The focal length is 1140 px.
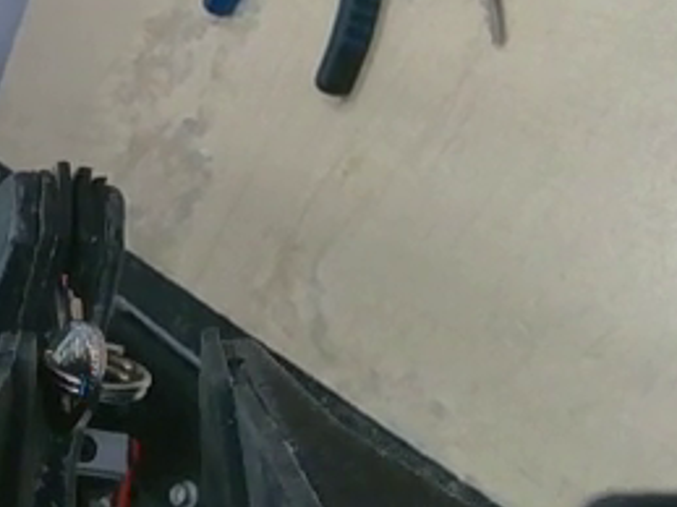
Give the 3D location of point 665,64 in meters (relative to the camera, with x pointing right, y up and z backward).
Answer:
(0.114, 0.068, -0.424)

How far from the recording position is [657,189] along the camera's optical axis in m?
0.420

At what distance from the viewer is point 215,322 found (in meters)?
0.566

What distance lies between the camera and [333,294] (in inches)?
20.31

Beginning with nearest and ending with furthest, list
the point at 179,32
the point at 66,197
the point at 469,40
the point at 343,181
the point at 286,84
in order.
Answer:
the point at 66,197 < the point at 469,40 < the point at 343,181 < the point at 286,84 < the point at 179,32

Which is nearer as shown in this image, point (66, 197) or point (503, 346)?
point (66, 197)

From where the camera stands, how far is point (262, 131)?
56.6 cm

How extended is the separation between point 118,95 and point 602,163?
32.1 cm

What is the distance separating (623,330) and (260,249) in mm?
190

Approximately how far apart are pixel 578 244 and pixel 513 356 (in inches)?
1.93

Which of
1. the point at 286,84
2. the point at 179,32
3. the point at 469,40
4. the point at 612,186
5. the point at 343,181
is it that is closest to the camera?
the point at 612,186

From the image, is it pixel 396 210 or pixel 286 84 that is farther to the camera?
pixel 286 84

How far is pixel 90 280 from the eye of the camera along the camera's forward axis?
6.28 inches

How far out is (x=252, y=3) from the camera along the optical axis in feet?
1.918

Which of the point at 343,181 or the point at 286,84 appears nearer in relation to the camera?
the point at 343,181

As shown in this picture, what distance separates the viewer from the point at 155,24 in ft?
2.108

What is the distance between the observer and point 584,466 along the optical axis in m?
0.424

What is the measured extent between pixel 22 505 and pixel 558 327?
33.0 cm

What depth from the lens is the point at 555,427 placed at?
1.421ft

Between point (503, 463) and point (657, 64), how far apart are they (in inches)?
6.14

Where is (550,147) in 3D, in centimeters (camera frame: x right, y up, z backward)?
(7.8, 4.1, -45.2)

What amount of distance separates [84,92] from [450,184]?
0.962 ft

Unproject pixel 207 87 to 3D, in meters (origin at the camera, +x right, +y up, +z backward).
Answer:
(-0.071, 0.089, -0.600)
